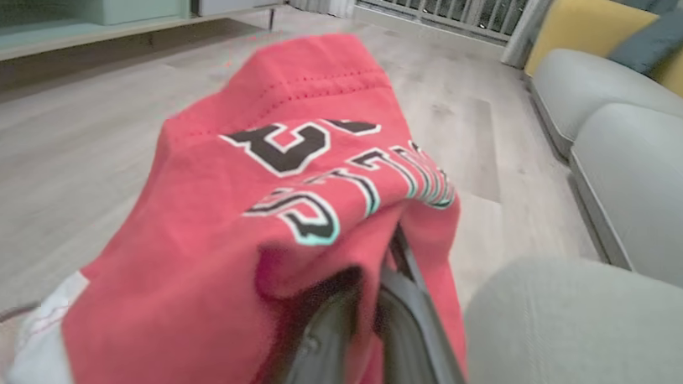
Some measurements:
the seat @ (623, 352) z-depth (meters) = 0.384
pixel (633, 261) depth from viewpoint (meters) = 0.981
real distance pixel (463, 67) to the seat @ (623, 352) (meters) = 3.057
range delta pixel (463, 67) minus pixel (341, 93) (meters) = 3.033
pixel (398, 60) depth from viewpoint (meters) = 2.872
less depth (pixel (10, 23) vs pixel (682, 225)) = pixel (682, 225)
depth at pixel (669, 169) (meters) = 0.979
